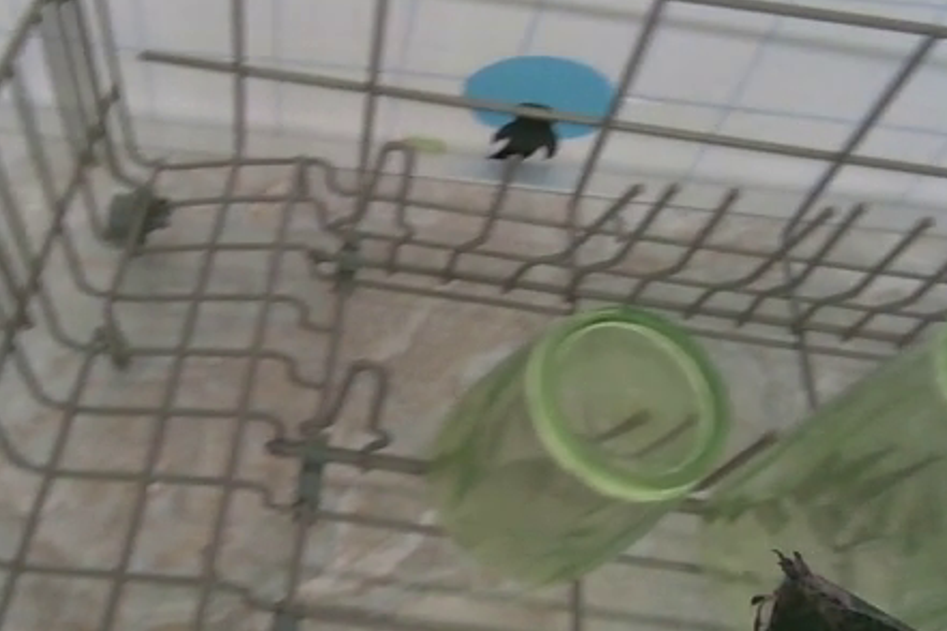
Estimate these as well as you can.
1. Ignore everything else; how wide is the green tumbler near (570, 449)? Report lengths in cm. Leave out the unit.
6.8
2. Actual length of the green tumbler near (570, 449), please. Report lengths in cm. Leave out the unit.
10.8
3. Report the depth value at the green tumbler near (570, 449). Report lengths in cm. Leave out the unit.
24.6
